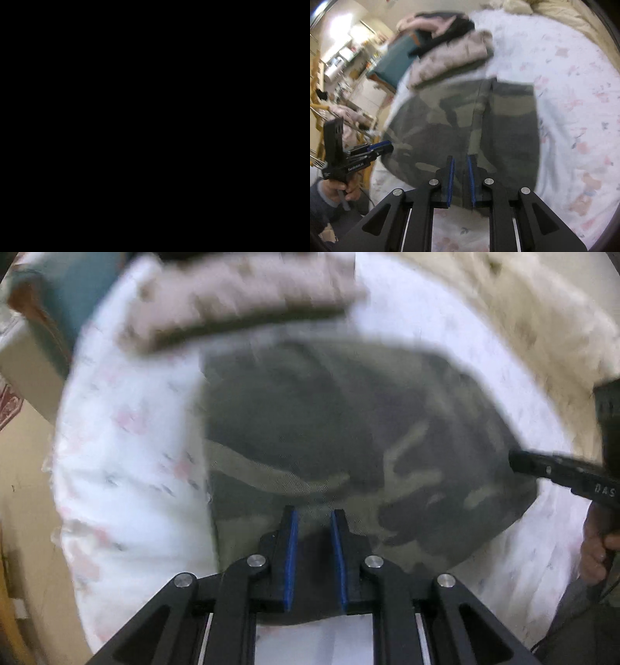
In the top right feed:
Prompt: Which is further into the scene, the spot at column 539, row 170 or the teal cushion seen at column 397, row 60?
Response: teal cushion seen at column 397, row 60

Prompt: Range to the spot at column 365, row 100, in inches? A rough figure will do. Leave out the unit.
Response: 69

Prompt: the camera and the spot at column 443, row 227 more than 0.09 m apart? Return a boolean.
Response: true

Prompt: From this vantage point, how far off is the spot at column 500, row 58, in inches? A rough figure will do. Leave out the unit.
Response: 12

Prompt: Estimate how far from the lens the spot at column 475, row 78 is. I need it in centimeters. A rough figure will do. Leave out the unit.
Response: 33

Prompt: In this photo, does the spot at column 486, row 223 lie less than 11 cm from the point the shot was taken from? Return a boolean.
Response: false

